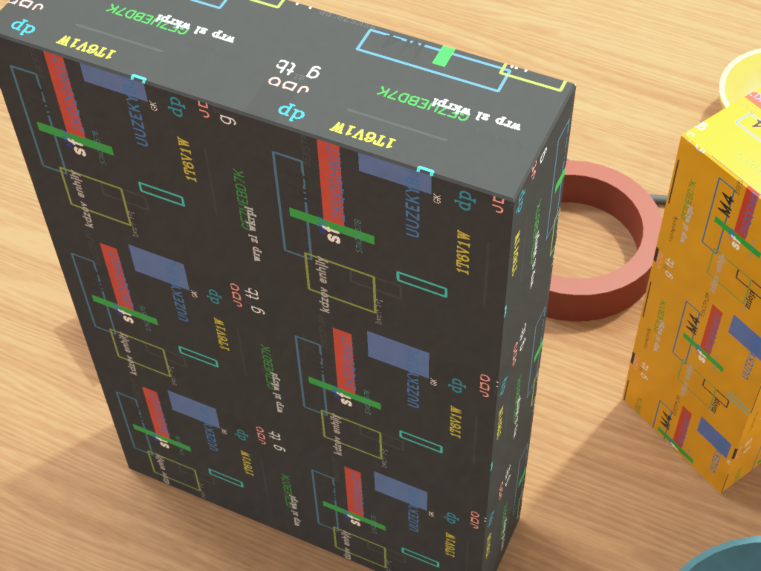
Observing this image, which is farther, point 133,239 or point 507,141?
point 133,239

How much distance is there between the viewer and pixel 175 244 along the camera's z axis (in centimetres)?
49.3

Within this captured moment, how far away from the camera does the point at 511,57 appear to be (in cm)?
85.7

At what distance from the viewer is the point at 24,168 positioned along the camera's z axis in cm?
80.6

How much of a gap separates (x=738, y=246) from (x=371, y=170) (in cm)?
20.2

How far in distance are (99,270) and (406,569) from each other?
206 millimetres

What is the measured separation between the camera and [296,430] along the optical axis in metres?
0.563

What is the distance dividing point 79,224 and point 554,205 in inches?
7.31

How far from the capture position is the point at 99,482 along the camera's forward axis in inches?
26.40

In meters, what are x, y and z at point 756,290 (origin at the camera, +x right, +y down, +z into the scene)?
(0.156, 0.002, 0.550)

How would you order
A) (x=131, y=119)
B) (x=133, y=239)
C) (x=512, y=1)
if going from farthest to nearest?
1. (x=512, y=1)
2. (x=133, y=239)
3. (x=131, y=119)

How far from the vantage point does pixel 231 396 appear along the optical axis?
56.6 cm

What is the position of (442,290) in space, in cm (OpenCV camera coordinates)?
(2.1, 0.2, 44.1)

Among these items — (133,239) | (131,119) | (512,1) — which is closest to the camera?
(131,119)

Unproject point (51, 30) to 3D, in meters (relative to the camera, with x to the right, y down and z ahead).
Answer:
(-0.110, -0.085, 0.443)

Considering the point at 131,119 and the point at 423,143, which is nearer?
the point at 423,143

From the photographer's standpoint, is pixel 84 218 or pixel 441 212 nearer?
pixel 441 212

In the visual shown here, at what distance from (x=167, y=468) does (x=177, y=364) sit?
10.7 cm

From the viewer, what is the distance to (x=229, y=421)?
0.584 m

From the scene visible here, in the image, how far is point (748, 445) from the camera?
63.4 cm

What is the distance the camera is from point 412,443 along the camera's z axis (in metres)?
0.528

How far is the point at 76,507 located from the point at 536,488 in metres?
0.231
